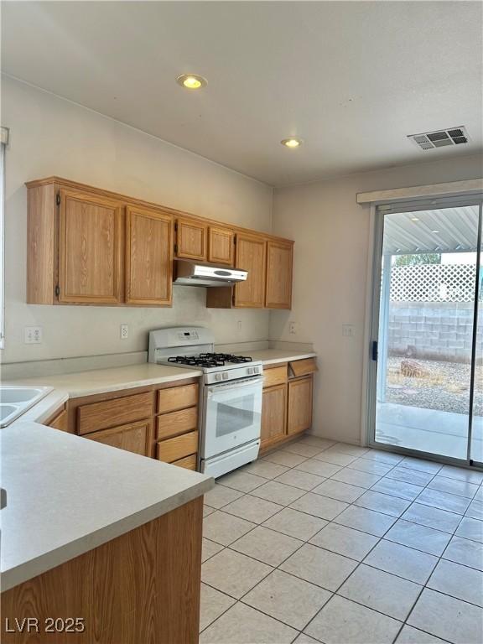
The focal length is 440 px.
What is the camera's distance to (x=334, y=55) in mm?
2334

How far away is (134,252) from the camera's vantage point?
3098mm

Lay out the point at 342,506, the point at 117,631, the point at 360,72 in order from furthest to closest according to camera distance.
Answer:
the point at 342,506, the point at 360,72, the point at 117,631

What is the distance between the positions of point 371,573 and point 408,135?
3066 mm

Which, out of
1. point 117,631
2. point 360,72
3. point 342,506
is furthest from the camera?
point 342,506

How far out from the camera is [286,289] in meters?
4.87

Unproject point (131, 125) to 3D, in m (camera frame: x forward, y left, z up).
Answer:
(3.37, 0.85, 1.52)

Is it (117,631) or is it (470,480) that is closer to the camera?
(117,631)

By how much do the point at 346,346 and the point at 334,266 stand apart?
86 cm

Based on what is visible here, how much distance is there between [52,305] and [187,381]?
105 centimetres

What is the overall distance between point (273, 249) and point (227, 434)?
2060 mm

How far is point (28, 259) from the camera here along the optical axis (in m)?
2.77

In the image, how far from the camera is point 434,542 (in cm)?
266

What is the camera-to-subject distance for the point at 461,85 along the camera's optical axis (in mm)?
2609

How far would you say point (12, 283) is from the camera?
2725 millimetres

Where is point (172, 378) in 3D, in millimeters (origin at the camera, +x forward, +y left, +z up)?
(3021, 478, -391)

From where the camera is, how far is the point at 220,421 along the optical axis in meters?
3.43

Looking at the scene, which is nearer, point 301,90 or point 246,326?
point 301,90

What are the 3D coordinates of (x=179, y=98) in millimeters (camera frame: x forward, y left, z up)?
(2887, 413, 1476)

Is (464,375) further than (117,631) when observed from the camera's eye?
Yes

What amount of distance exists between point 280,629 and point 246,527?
2.90 feet

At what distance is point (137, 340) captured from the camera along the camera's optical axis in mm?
3562

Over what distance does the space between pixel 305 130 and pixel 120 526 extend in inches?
125
